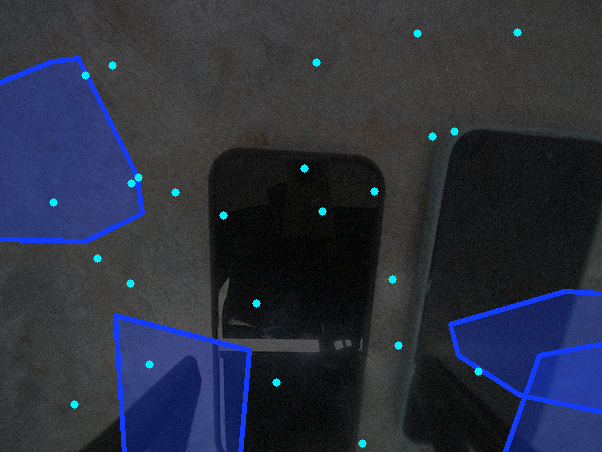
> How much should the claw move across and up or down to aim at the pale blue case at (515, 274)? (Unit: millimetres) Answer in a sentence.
Shift 93 millimeters right and 19 millimeters up.
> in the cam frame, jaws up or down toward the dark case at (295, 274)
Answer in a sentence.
It has to go up to point at the dark case at (295, 274).
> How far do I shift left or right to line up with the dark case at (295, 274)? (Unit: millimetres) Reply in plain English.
5 millimeters left to line up with the dark case at (295, 274).
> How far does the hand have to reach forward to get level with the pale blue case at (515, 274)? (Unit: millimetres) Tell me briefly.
Estimated 29 millimeters.
